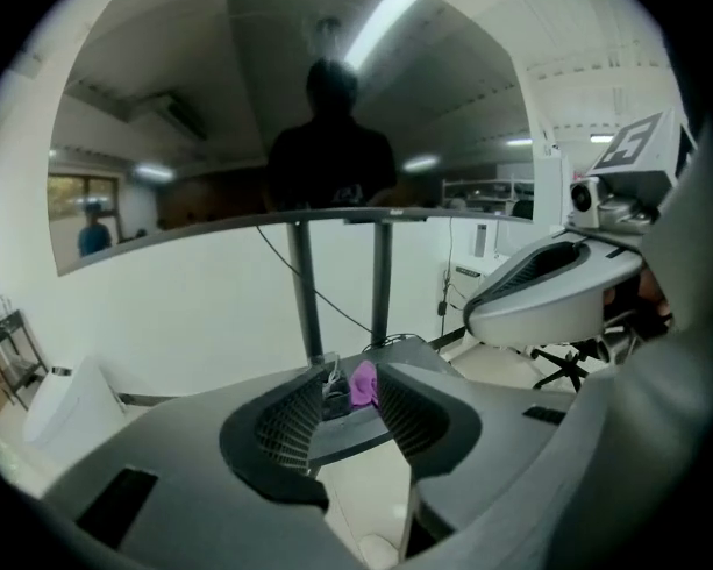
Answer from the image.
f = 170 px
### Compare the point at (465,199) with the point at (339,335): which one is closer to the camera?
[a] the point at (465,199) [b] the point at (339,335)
[a]

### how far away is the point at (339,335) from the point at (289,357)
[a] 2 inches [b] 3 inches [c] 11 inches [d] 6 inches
[c]

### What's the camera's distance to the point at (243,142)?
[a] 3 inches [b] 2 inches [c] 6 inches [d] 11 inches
[c]

